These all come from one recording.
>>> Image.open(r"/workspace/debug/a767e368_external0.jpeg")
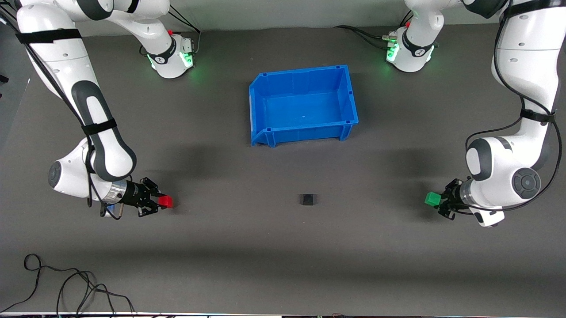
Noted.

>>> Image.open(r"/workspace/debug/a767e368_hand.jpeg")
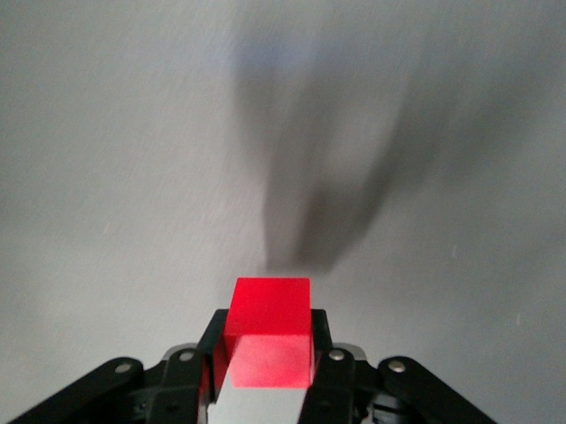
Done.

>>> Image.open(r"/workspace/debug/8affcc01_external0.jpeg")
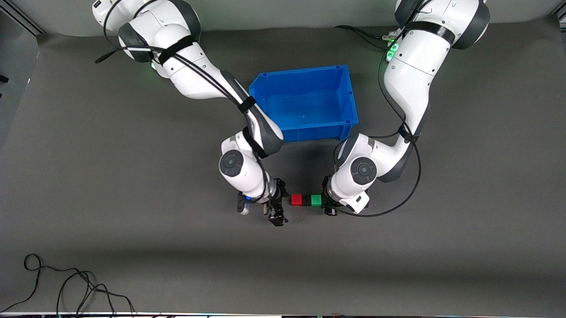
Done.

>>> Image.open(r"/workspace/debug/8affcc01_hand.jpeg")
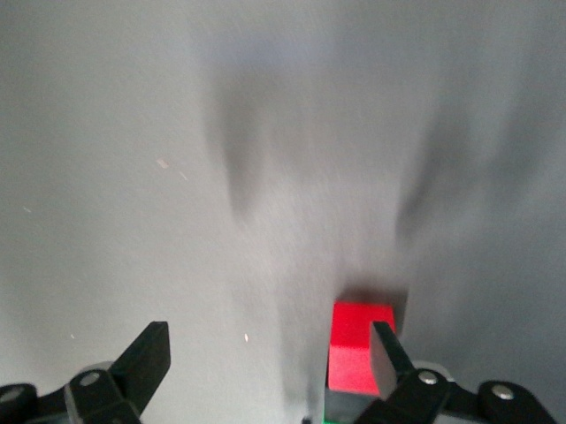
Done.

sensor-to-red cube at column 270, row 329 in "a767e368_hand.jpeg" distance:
129 millimeters
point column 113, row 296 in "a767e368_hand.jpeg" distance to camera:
213 millimeters
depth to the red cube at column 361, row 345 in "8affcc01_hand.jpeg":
174 millimeters
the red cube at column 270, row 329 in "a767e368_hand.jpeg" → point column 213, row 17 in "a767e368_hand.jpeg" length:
122 millimeters
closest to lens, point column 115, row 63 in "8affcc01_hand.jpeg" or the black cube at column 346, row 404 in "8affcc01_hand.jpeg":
Point column 115, row 63 in "8affcc01_hand.jpeg"
